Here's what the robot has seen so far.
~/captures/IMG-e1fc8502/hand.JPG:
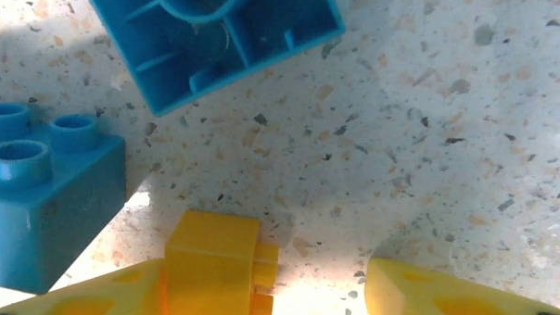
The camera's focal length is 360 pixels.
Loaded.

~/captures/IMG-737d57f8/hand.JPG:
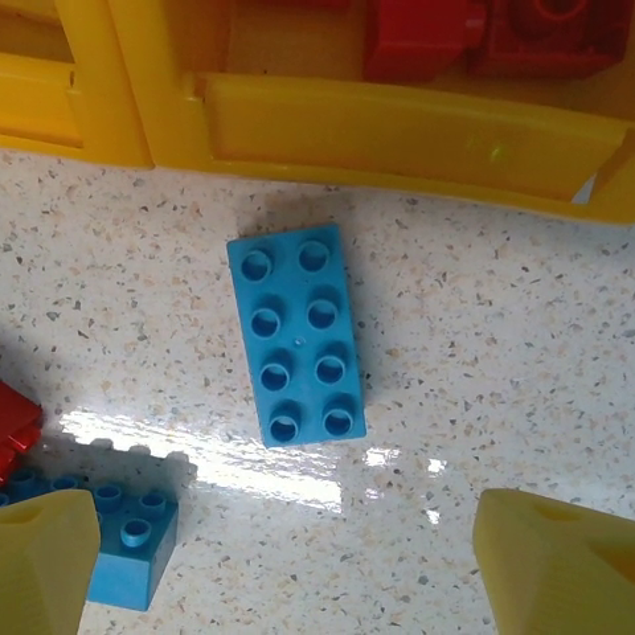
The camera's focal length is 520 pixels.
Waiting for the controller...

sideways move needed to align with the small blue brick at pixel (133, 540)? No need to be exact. Left 5 centimetres
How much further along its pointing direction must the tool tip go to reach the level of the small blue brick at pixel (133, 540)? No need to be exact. About 4 centimetres
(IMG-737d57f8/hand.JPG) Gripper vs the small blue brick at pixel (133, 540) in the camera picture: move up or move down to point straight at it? Down
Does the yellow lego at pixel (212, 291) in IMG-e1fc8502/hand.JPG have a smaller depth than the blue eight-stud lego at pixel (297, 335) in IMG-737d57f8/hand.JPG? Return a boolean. True
